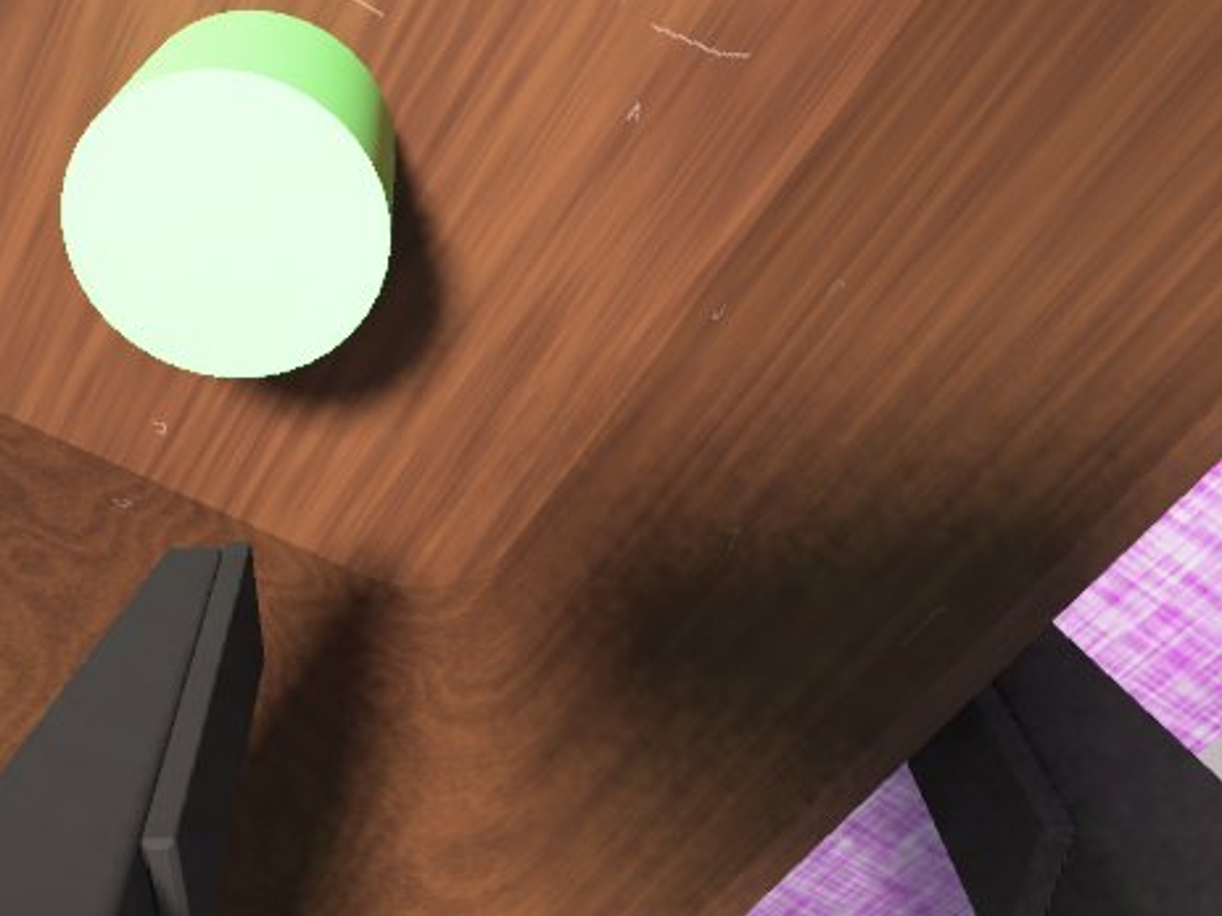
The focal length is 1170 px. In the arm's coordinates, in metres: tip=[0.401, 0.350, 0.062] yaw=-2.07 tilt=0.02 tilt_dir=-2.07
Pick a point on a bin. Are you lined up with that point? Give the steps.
Bin: pixel (597, 407)
Where the gripper would land: (523, 366)
Gap right in the image ≈ 0.011 m
Gap up in the image ≈ -0.007 m
Image right, in the arm's axes = (cos(yaw), sin(yaw)) = (cos(-2.07), sin(-2.07)) = (-0.479, -0.878)
Image up, in the arm's axes = (-sin(yaw), cos(yaw)) = (0.878, -0.479)
Move = gap right × image right + gap up × image up = 0.011 × (-0.479, -0.878) + (-0.007) × (0.878, -0.479) = (-0.011, -0.006) m
Target = tip + move = (0.401, 0.350) + (-0.011, -0.006) = (0.390, 0.344) m
Distance to move = √((-0.011)² + (-0.006)²) = 0.013 m
Lined up (within 0.02 m)? 0.013 < 0.02, so yes
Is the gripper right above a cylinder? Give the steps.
Cylinder: pixel (236, 196)
Where the gripper would land: (523, 366)
Gap right in the image ≈ -0.030 m
Gap up in the image ≈ 0.034 m
Image right, in the arm's axes = (cos(yaw), sin(yaw)) = (cos(-2.07), sin(-2.07)) = (-0.479, -0.878)
Image up, in the arm's axes = (-sin(yaw), cos(yaw)) = (0.878, -0.479)
Move = gap right × image right + gap up × image up = -0.030 × (-0.479, -0.878) + 0.034 × (0.878, -0.479) = (0.044, 0.010) m
Target = tip + move = (0.401, 0.350) + (0.044, 0.010) = (0.445, 0.360) m
Distance to move = √(0.044² + 0.010²) = 0.045 m
Lined up (within 0.02 m)? 0.045 ≥ 0.02, so no
